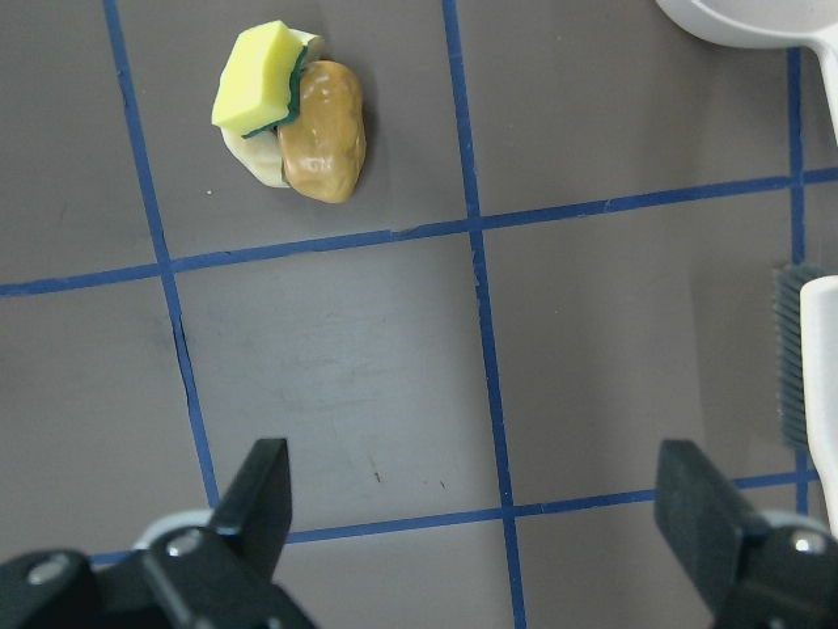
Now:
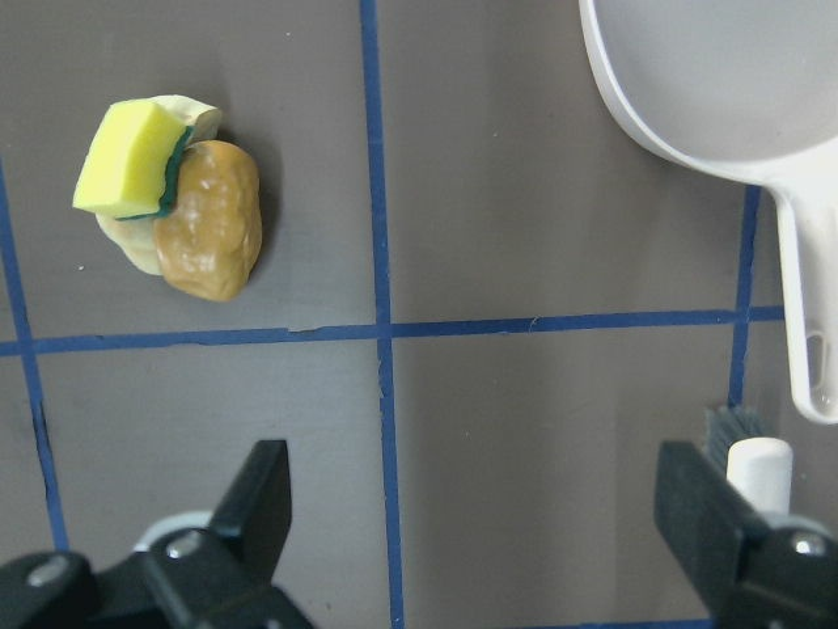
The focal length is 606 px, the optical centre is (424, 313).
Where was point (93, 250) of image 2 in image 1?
[219, 176]
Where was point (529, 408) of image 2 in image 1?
[611, 283]
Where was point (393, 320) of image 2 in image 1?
[482, 213]
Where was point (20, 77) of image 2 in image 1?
[150, 31]
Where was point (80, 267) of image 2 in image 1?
[209, 192]
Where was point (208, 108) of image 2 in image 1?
[314, 36]
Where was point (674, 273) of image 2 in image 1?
[730, 148]
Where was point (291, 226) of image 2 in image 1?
[387, 136]
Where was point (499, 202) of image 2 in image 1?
[568, 96]
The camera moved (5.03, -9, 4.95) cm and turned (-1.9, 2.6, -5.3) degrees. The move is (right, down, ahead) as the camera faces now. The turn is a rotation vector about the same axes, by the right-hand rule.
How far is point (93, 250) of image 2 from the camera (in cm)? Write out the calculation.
Same point in image 1: (219, 176)
Lens distortion: small
With the camera's turn undone = (219, 176) rotated by (1.9, -2.6, 5.3) degrees = (201, 132)
Shift in y = 132 - 250 = -118 px
Pixels from centre = 132 - 313 = -181 px
Depth = (focal length * move down - pixels from centre * move ahead) / shift = (606 * (-9) - (-181) * 4.95) / (-118) = (-5454 - (-895.95)) / (-118) = -4558.05 / (-118) = 38.6 cm
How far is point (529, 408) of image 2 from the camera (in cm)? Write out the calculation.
Same point in image 1: (611, 283)
Lens distortion: small
With the camera's turn undone = (611, 283) rotated by (1.9, -2.6, 5.3) degrees = (584, 279)
Shift in y = 279 - 408 = -129 px
Pixels from centre = 279 - 313 = -34 px
Depth = (focal length * move down - pixels from centre * move ahead) / shift = (606 * (-9) - (-34) * 4.95) / (-129) = (-5454 - (-168.3)) / (-129) = -5285.7 / (-129) = 41.0 cm
